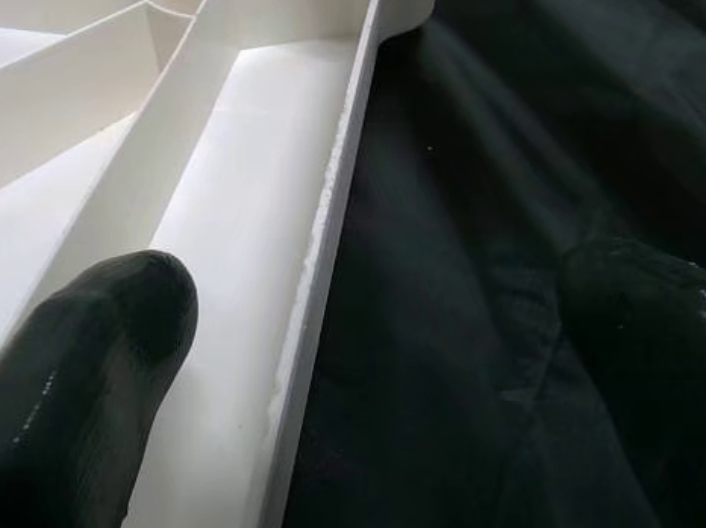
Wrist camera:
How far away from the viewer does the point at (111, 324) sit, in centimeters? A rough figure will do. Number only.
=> 7
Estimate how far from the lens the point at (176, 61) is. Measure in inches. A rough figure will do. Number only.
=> 7
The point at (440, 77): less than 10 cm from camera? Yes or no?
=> no
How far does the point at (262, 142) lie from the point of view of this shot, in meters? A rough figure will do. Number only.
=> 0.20
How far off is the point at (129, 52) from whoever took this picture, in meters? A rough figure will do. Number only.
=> 0.20
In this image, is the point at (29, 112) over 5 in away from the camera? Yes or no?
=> yes
